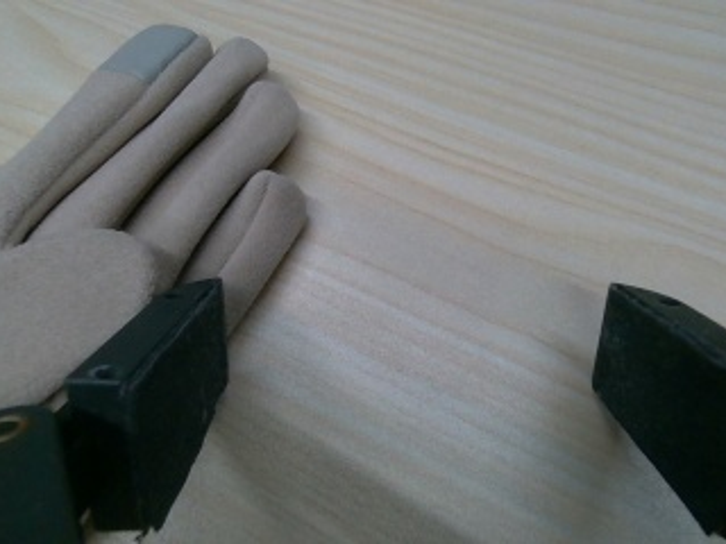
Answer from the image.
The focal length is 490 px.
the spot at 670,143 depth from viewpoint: 0.139m
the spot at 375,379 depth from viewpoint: 0.106m
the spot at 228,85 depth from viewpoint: 0.114m
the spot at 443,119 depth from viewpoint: 0.144m
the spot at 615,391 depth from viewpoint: 0.089m
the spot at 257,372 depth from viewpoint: 0.107m
